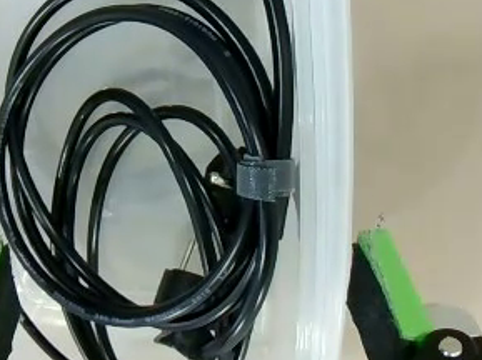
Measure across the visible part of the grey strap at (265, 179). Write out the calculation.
Actual size ≈ 1.2 cm
Edge pixels: (264, 201), (267, 161)
Size in the image = √((267 − 264)² + (201 − 161)²) = 40 px
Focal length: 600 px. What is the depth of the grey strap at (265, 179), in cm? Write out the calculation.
Distance from the camera = focal length × actual size / size in the image = 600 × 1.2 / 40 = 18.0 cm
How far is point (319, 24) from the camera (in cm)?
14.5
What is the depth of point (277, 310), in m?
0.311
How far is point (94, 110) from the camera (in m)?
0.273
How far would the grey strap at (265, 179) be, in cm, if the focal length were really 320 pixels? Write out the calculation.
Distance from the camera = focal length × actual size / size in the image = 320 × 1.2 / 40 = 9.6 cm
